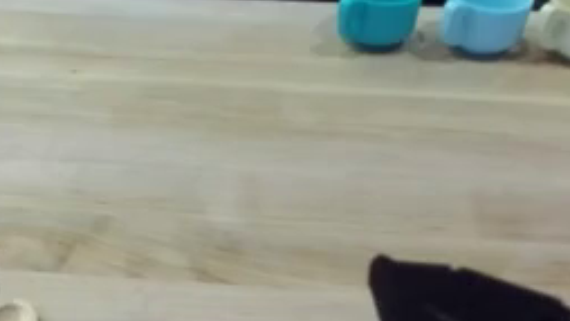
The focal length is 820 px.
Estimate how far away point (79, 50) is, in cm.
57.9
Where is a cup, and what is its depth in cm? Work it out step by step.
Pixel: (492, 1)
Opposite edges: (447, 5), (523, 24)
Span in pixels = sqrt((523 - 447)^2 + (24 - 5)^2) = 78 px
Physical span ≈ 5.2 cm
Depth = focal length * physical span / span in pixels = 820 * 5.2 / 78 = 54.7 cm
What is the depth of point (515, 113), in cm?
51.9
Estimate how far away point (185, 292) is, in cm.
39.6
